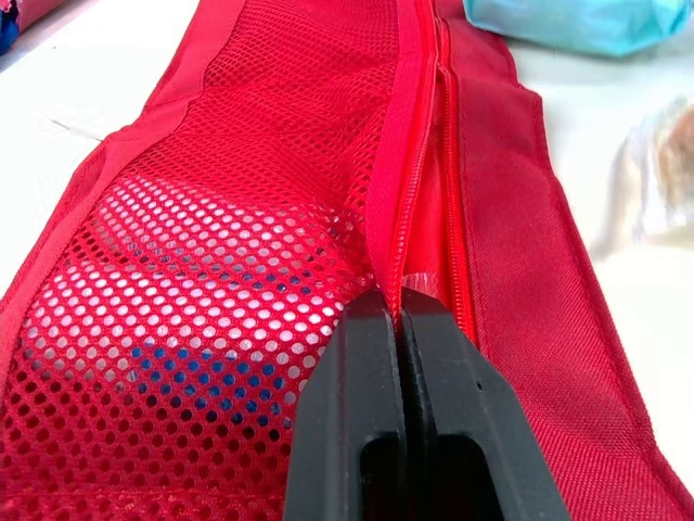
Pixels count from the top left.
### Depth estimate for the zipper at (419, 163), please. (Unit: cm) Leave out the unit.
11.8

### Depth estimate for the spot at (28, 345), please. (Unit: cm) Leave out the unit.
10.1

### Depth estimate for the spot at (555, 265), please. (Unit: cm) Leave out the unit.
11.5

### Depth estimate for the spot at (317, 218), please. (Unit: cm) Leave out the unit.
11.9

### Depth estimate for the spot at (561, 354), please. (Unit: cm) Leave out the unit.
10.0

